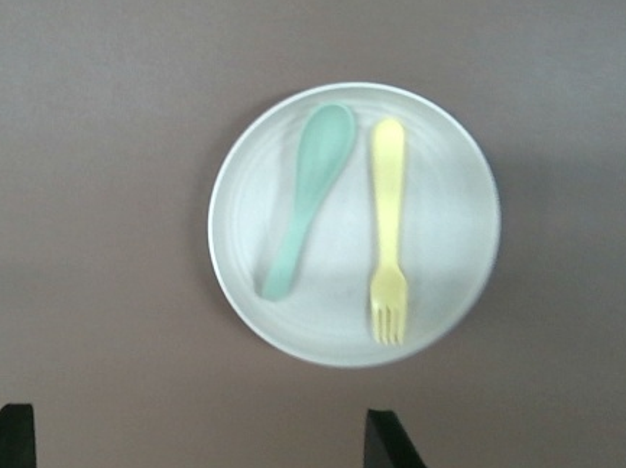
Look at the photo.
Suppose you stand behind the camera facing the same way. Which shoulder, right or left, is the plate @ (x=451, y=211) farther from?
Left.

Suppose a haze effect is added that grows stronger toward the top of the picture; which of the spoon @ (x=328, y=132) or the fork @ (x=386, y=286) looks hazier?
The spoon.

